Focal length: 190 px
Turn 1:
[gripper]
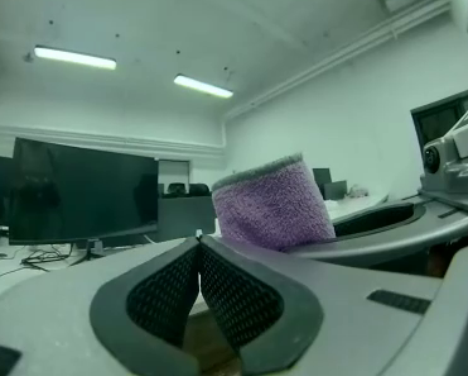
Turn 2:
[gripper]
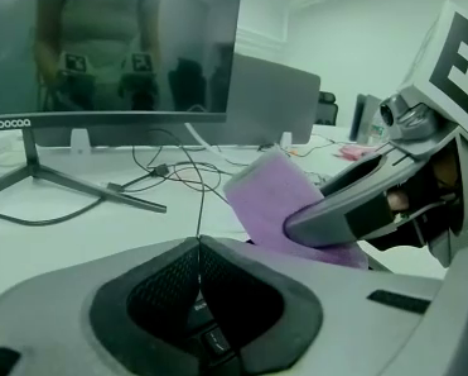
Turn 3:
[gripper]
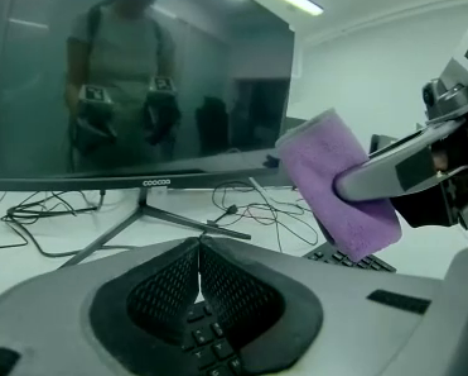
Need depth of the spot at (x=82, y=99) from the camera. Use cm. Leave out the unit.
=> 16
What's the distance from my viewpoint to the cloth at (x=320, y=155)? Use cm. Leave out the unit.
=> 16
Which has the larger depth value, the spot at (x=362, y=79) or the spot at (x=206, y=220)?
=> spot at (x=362, y=79)
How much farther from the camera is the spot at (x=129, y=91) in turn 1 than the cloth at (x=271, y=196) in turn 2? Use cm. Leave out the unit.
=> 310
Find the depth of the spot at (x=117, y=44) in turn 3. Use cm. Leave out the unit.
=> 16
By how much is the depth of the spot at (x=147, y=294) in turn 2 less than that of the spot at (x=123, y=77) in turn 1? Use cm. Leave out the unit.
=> 286
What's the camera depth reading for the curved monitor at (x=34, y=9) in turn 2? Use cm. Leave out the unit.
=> 7
